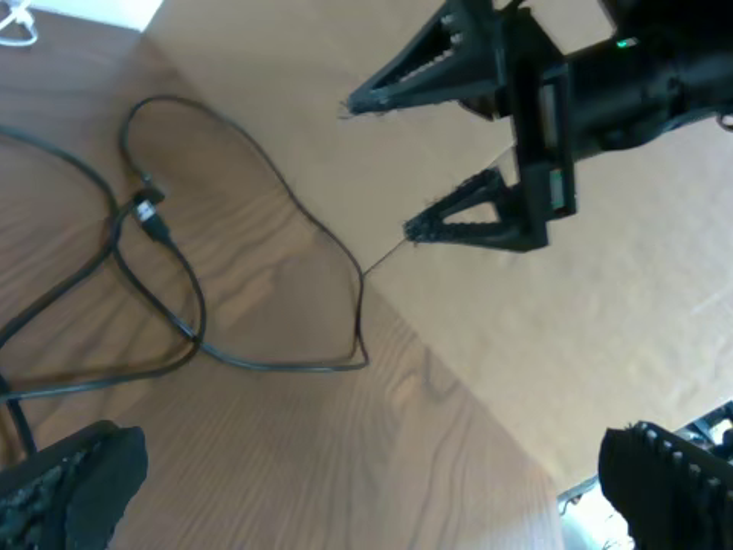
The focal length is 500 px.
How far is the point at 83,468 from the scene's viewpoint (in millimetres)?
82

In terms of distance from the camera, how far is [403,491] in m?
0.43

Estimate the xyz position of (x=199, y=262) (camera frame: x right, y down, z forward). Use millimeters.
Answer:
(-140, -11, 418)

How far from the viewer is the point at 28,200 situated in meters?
0.33

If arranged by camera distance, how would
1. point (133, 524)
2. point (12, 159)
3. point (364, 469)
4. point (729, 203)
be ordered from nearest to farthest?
point (133, 524), point (12, 159), point (364, 469), point (729, 203)

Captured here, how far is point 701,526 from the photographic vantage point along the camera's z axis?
7.3 cm

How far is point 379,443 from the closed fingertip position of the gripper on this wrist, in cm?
36.7

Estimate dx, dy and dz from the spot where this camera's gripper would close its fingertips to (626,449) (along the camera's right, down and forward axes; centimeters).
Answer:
(4.8, -0.1, -0.3)

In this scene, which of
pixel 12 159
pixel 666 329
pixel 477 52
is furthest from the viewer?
pixel 666 329

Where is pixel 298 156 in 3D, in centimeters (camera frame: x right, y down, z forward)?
(-8.4, -14.8, 62.1)

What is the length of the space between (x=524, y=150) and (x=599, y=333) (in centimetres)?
41.2

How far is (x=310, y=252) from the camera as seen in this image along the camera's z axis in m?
0.58

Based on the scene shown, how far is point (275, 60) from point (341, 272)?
265 millimetres

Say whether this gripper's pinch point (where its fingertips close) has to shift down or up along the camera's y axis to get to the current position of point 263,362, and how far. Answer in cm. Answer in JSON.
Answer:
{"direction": "down", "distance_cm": 3.6}

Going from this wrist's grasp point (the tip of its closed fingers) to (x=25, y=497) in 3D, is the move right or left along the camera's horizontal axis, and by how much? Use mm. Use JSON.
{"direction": "left", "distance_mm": 48}

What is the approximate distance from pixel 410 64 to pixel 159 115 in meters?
0.36

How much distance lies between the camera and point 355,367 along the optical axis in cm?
49.1

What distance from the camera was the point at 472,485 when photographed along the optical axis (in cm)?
51.7

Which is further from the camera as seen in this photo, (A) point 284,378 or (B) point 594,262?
(B) point 594,262

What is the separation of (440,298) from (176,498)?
419 mm

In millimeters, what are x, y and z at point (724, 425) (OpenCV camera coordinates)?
(1460, 613, 1973)

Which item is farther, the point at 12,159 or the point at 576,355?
the point at 576,355

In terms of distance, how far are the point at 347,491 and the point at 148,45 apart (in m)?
0.56

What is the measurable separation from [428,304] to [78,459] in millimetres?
570

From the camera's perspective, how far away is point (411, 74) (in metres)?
0.25

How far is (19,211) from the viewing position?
12.51 inches

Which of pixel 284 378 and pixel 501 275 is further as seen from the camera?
pixel 501 275
